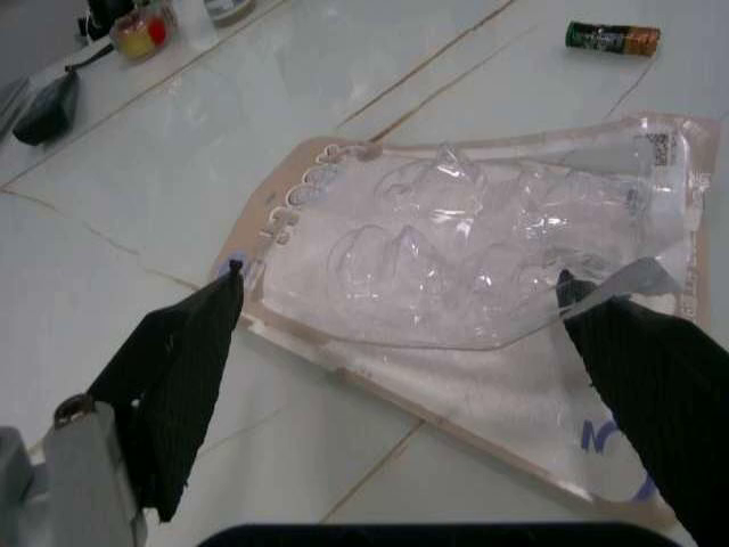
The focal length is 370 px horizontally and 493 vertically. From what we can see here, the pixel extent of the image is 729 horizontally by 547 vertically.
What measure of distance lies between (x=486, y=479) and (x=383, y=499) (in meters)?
0.03

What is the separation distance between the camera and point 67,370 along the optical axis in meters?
0.19

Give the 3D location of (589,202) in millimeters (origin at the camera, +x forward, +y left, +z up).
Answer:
(150, -95, 22)

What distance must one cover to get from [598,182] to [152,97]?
14.76 inches

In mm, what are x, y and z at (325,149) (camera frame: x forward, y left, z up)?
(223, 20, 57)

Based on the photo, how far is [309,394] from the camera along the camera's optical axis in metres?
0.14

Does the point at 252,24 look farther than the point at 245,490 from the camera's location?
Yes

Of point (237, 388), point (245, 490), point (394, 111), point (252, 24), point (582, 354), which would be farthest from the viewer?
point (252, 24)

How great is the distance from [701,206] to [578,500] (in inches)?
3.97

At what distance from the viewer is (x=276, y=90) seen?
0.28 metres

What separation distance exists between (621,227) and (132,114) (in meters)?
0.39

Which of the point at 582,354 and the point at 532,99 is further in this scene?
the point at 532,99

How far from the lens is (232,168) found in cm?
24.4

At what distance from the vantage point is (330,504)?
120mm

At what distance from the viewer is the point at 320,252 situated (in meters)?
0.18

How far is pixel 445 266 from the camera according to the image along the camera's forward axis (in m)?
0.16

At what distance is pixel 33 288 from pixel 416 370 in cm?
25.3

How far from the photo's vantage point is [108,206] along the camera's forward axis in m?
0.26

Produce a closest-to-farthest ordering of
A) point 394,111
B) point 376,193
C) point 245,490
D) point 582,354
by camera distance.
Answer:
1. point 582,354
2. point 245,490
3. point 376,193
4. point 394,111

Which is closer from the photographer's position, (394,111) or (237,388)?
(237,388)

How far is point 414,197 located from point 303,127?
4.00 inches

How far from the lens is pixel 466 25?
0.26 meters

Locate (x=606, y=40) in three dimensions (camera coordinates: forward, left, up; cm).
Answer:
(19.2, -13.1, 9.3)
